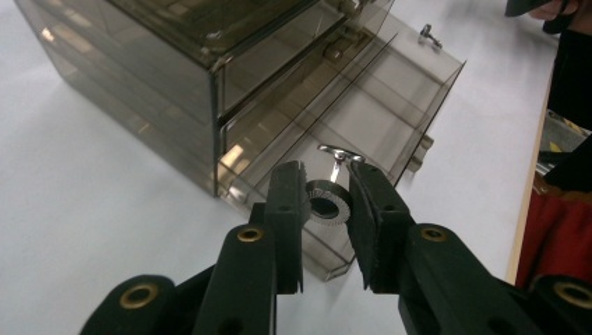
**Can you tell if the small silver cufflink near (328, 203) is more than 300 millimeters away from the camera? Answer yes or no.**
no

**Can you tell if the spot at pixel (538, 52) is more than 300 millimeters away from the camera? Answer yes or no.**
yes

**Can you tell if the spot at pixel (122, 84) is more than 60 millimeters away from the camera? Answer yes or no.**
yes

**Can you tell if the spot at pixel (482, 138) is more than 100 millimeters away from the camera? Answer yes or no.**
yes

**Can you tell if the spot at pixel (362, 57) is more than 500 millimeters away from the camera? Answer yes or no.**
no

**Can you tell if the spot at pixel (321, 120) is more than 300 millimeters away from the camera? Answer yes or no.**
no

